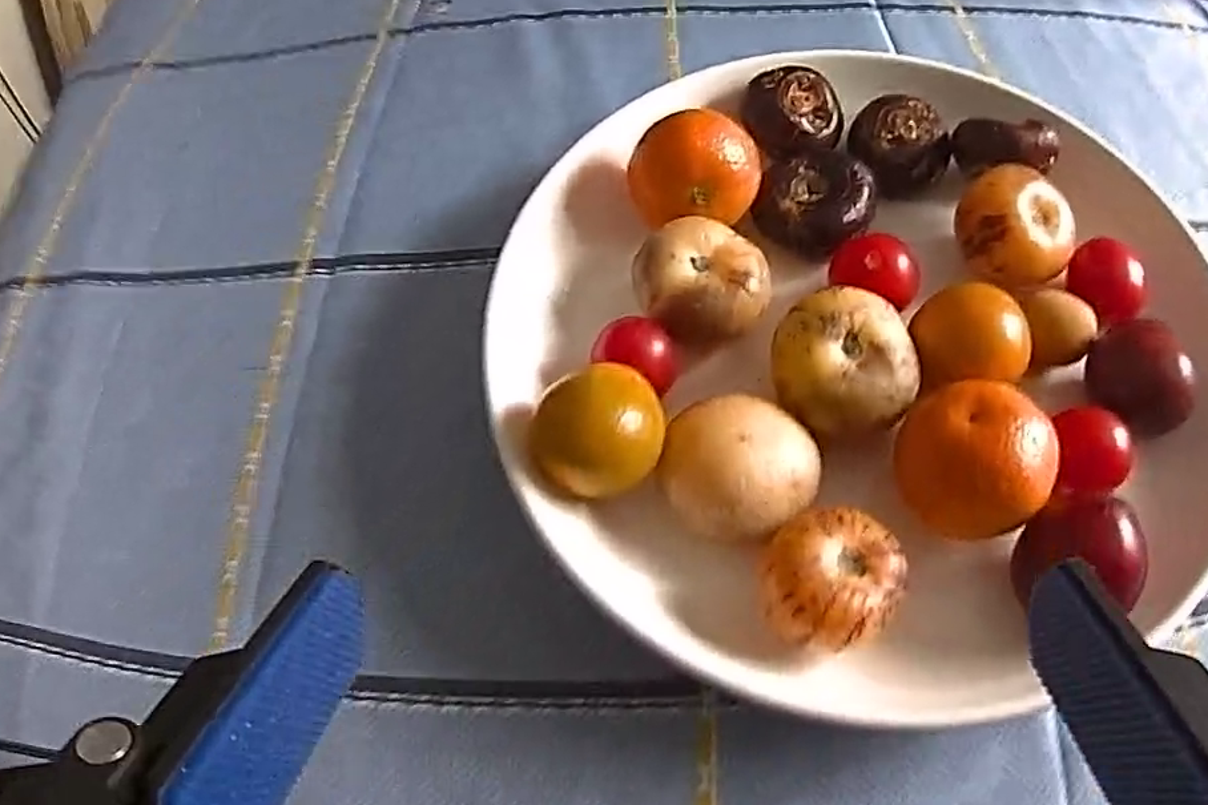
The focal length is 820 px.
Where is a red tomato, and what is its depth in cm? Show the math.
Position in the image: (873, 262)
Edge pixels: (836, 250), (919, 281)
Size in the image = √((919 - 836)² + (281 - 250)²) = 89 px
Real size ≈ 3.0 cm
Depth = focal length · real size / size in the image = 820 · 3.0 / 89 = 27.6 cm
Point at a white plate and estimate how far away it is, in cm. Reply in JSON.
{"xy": [946, 664], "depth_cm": 20.8}
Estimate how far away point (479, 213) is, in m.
0.32
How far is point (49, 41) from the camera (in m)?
1.09
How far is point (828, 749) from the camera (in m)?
0.21
